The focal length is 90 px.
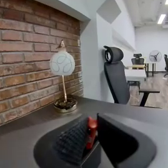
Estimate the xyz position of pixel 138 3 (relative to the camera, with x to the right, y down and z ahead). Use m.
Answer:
(2.121, -3.052, 2.498)

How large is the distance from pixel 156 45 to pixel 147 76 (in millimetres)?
1879

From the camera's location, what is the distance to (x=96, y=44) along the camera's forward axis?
0.768 meters

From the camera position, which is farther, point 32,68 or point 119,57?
point 119,57

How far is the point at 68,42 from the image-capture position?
0.727 meters

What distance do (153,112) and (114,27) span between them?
1.362m

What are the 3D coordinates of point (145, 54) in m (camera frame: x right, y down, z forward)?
(3.516, -1.609, 4.539)

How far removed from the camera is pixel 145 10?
9.549ft

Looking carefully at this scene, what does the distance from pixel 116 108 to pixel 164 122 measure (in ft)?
0.865

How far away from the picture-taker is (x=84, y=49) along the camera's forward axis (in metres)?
0.847

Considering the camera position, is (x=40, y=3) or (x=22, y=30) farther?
(x=40, y=3)

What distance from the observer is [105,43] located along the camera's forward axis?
2.892 ft

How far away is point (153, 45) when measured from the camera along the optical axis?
4204mm

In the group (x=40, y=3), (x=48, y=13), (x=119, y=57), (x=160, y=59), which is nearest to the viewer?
(x=40, y=3)

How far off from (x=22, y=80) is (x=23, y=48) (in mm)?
177

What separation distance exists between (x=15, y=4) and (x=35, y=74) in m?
0.424

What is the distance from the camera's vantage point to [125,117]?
44.2 cm

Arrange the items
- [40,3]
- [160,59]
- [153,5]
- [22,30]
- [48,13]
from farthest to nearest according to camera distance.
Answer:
[160,59] → [153,5] → [48,13] → [40,3] → [22,30]

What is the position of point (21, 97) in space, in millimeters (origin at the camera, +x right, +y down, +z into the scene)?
(-347, 85, 480)

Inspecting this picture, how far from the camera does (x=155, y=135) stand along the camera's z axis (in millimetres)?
294

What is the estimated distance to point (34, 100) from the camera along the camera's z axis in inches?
21.69

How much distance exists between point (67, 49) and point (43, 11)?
347 millimetres

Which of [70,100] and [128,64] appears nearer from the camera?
[70,100]
